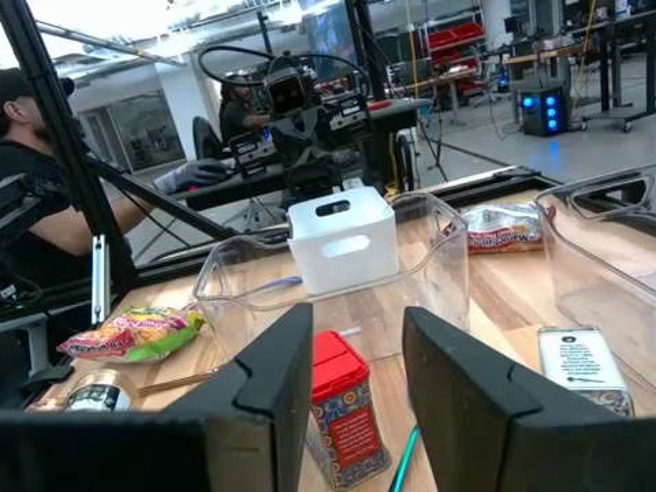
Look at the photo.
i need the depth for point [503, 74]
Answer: It's about 4848 mm away.
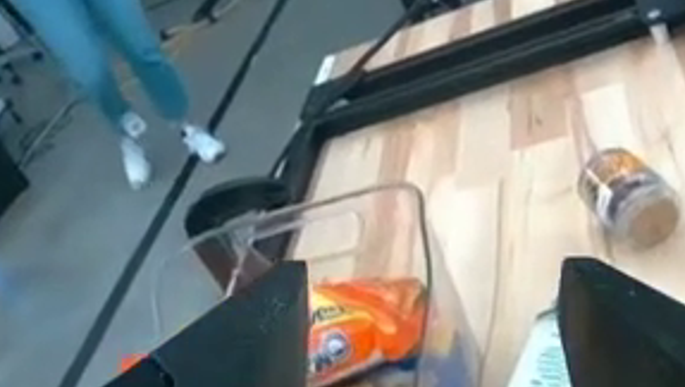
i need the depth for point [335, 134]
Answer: It's about 728 mm away.
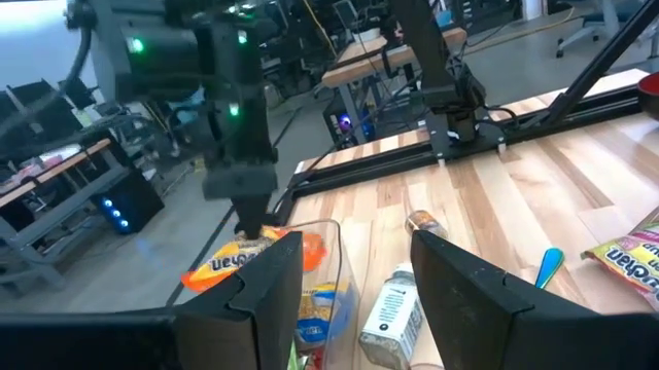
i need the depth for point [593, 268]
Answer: It's about 349 mm away.
